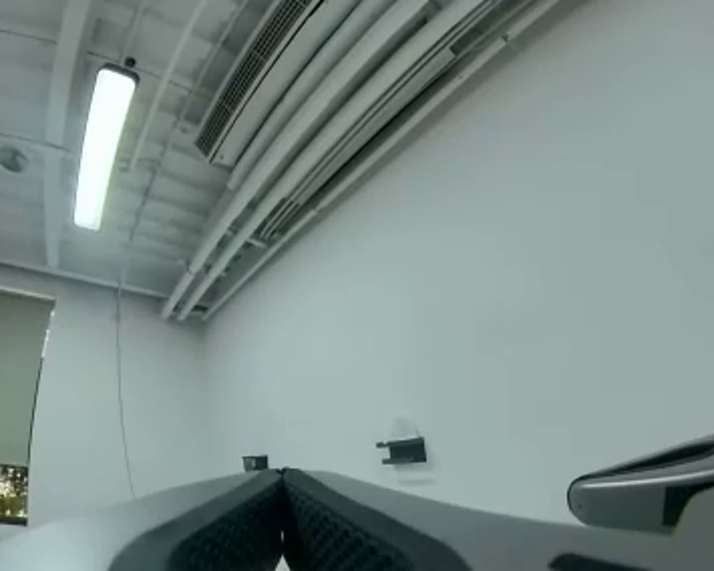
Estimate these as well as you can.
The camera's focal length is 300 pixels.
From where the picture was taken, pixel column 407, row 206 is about 5 ft away.
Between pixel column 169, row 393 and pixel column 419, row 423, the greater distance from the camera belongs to pixel column 169, row 393.
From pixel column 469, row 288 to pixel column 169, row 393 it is 9 ft.
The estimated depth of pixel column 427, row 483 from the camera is 3 ft.
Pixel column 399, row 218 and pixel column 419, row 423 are 3 ft apart.
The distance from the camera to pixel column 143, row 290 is 8 ft.
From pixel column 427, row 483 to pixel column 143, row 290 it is 9 ft.
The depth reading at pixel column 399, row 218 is 5 ft.
